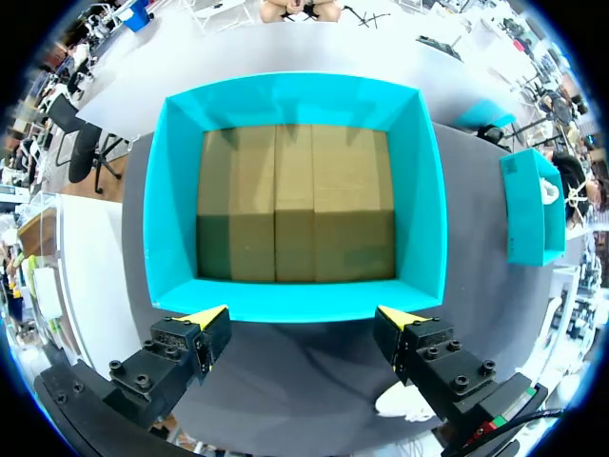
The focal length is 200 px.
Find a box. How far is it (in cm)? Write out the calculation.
Location: (295, 218)
Endpoints: (275, 203), (312, 203)
Span in pixels = 312 − 275 = 37 px
Physical span ≈ 6.2 cm
Distance from the camera = focal length × physical span ÷ span in pixels = 200 × 6.2 ÷ 37 = 33.5 cm
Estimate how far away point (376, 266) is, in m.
0.33
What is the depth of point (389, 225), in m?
0.33
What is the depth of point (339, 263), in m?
0.33
